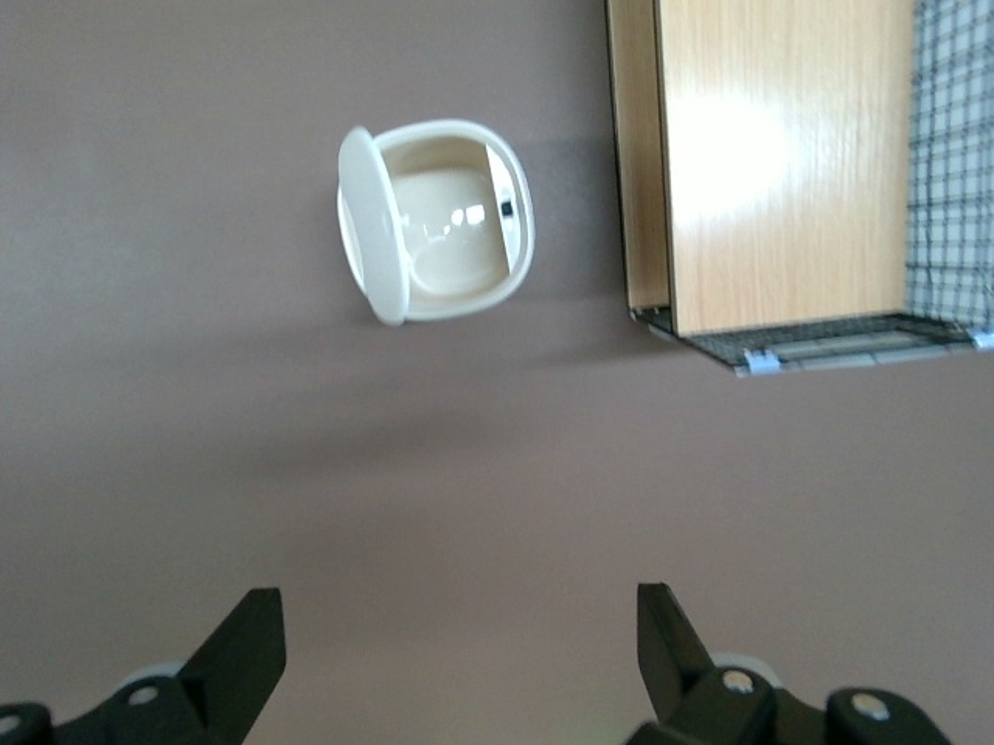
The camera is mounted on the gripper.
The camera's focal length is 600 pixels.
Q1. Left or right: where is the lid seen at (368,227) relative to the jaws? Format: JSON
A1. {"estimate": "left"}

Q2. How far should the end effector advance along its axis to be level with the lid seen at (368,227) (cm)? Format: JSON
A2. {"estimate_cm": 25.6}

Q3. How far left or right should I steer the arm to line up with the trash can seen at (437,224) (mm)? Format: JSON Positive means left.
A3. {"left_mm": 52}

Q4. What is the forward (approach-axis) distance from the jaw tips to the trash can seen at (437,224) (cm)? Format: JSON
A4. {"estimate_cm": 40.1}

